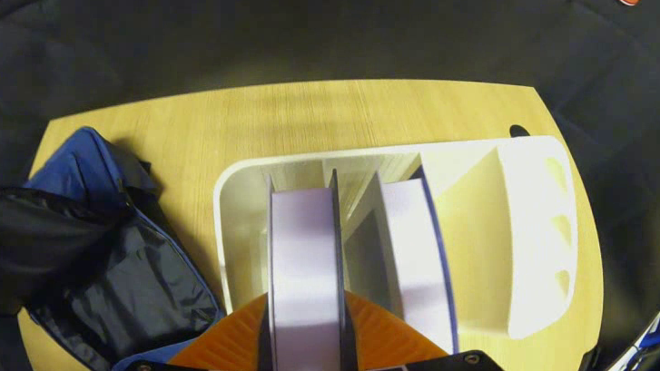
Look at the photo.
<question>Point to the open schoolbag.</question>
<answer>x=112, y=294</answer>
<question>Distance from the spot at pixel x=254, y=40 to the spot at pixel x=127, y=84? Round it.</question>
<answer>9 in</answer>
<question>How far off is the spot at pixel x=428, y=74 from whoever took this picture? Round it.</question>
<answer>20 in</answer>
